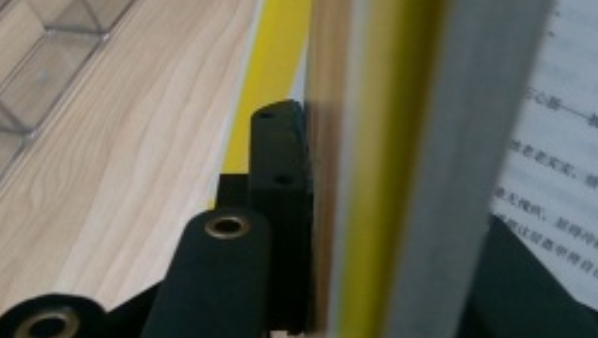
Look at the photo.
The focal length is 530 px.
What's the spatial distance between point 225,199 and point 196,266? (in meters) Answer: 0.028 m
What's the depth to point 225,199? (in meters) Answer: 0.097 m
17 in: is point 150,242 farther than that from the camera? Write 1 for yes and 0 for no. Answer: 0
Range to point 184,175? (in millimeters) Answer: 252 mm
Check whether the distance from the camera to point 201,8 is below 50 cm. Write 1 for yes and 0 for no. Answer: 1
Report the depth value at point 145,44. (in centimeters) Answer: 31.1 cm
